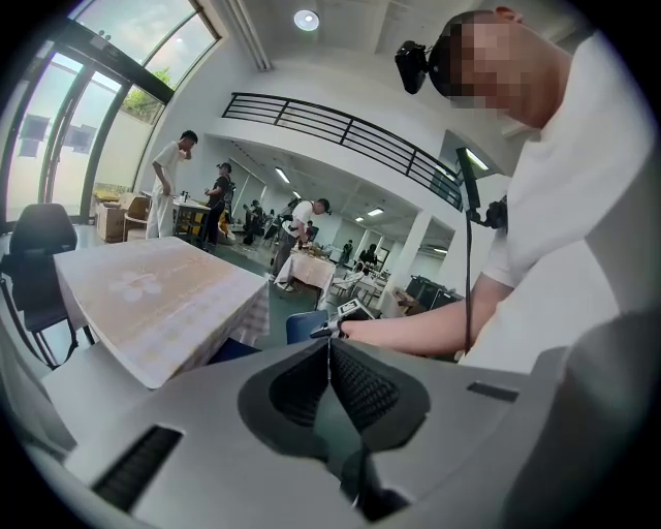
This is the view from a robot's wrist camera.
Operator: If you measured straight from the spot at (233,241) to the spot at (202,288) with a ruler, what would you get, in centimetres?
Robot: 462 cm.
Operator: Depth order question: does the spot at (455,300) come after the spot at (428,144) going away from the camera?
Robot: No.
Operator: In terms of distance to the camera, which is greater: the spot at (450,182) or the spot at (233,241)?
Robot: The spot at (233,241).
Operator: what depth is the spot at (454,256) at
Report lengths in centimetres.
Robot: 266 cm.
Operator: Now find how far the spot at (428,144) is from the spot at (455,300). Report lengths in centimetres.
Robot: 346 cm.
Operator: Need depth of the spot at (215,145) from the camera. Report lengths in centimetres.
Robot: 301 cm.
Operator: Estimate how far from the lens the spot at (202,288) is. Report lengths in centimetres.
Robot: 49 cm.
